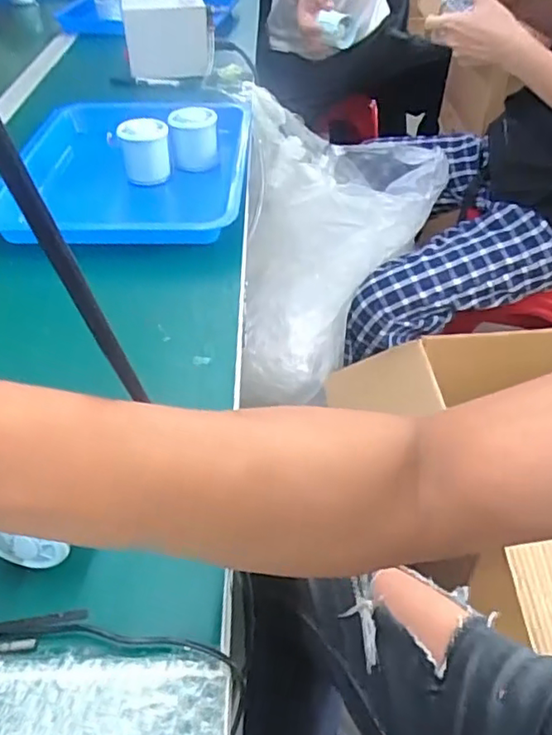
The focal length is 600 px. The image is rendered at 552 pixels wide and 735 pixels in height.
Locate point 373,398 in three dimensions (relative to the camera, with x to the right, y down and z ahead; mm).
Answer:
(155, 48, 949)

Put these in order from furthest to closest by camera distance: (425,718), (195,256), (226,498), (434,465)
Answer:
(195,256) → (425,718) → (434,465) → (226,498)

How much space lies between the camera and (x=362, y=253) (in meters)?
1.024

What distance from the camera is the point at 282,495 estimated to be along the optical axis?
0.240 meters

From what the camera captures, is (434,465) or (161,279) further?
(161,279)

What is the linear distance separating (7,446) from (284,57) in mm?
1659

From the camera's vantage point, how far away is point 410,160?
3.577ft

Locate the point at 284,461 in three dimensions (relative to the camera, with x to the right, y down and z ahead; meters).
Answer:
(0.003, 0.038, 0.240)

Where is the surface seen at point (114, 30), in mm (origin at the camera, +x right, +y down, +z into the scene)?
(-298, -624, 1106)

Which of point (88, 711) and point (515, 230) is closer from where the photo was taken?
point (88, 711)

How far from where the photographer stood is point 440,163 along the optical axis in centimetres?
104.0

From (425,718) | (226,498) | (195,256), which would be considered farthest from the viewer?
(195,256)

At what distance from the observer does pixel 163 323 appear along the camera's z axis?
0.510 metres

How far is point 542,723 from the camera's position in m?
0.450

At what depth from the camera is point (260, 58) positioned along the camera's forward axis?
1647mm

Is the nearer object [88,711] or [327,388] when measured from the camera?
[88,711]

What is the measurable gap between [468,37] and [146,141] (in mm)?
456

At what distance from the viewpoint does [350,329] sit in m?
0.991

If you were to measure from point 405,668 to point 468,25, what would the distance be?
77.1cm

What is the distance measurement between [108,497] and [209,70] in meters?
0.904

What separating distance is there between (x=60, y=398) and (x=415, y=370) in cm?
78.9

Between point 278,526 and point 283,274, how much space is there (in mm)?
779

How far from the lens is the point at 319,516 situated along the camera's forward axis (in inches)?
9.90
